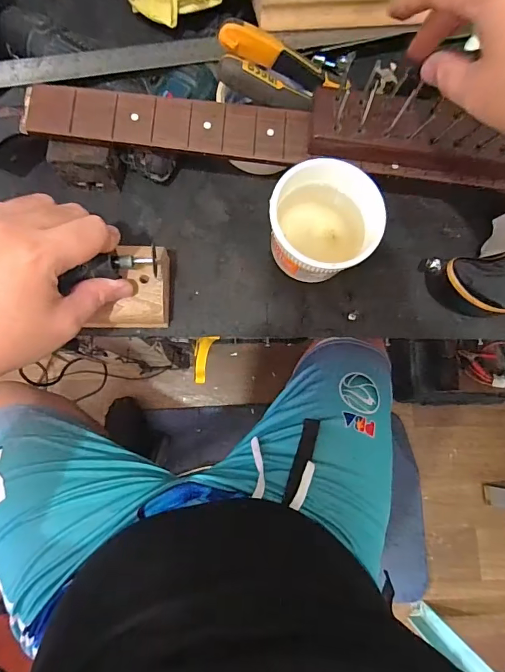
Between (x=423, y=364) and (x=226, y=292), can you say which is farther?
(x=423, y=364)

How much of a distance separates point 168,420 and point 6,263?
89.7 centimetres

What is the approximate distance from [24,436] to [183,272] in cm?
35.8

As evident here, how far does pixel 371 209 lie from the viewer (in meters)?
0.34

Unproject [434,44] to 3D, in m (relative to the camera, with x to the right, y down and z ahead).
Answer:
(0.128, -0.205, 0.288)

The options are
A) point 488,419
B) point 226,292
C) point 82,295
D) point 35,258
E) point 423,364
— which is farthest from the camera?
point 488,419

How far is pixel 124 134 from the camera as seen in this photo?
0.34m

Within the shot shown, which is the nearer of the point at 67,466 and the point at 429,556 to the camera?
the point at 67,466

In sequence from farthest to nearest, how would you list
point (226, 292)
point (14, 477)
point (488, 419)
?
1. point (488, 419)
2. point (14, 477)
3. point (226, 292)

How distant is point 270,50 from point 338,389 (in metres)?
0.41

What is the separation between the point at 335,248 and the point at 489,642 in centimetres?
113.2

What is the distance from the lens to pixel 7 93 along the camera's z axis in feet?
1.13

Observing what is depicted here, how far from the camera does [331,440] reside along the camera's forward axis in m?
0.55

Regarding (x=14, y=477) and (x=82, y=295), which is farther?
(x=14, y=477)

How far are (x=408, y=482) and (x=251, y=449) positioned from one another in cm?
74.2

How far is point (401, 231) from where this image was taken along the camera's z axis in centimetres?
41.0

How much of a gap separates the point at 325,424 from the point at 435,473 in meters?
0.73

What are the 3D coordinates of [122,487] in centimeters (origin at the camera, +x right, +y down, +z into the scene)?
(-17.1, 20.1, 54.0)

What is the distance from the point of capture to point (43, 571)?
1.576ft

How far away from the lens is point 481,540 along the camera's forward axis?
44.04 inches

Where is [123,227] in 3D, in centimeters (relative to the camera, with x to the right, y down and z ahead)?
(-12.3, -10.4, 39.3)

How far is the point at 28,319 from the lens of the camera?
25.4 cm

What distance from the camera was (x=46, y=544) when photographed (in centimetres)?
49.0
